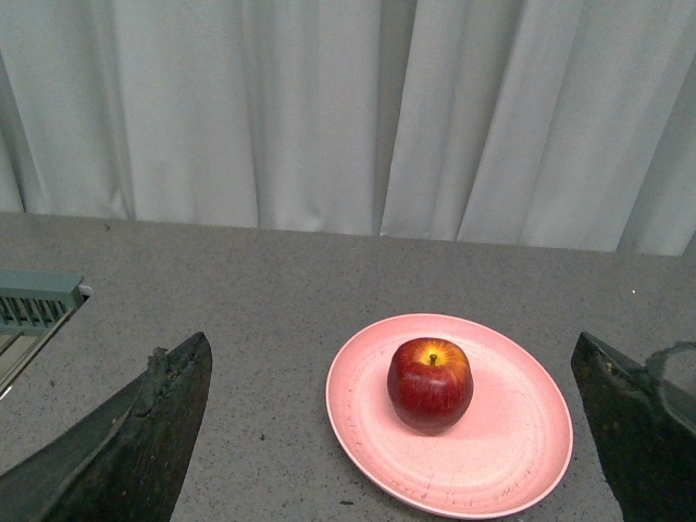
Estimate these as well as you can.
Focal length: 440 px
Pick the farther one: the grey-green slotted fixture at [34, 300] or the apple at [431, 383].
the grey-green slotted fixture
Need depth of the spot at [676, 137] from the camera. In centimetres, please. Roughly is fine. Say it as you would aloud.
sixty-two centimetres
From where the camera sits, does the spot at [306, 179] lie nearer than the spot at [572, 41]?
no
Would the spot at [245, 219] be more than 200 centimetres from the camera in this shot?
no
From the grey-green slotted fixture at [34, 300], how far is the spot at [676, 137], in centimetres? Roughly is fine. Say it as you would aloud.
ninety-two centimetres
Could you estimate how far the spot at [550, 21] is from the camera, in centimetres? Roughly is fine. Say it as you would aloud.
fifty-two centimetres
